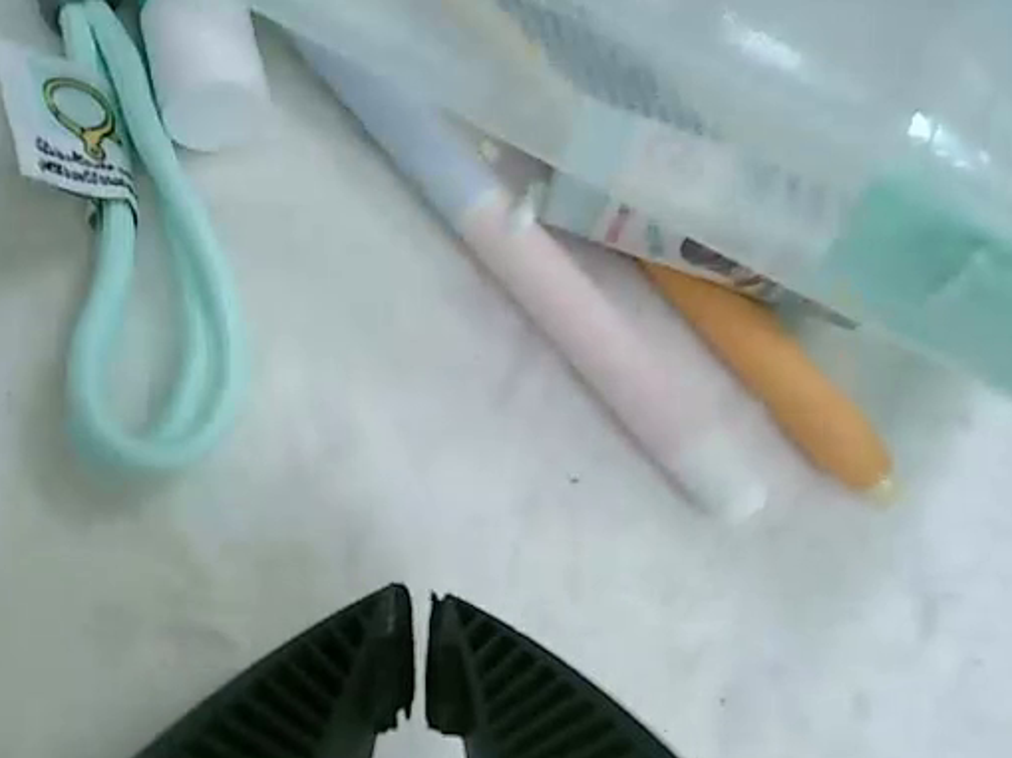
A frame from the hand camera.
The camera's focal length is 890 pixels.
**Question:** Suppose the orange pen @ [770, 380] is to be moved into the pink pen @ [591, 339]'s column of the photo. Is the needed shift toward the left?
**Answer:** yes

**Question:** Looking from the camera, should the label 'the pink pen @ [591, 339] is on the right of the orange pen @ [770, 380]' be rejected?
**Answer:** yes

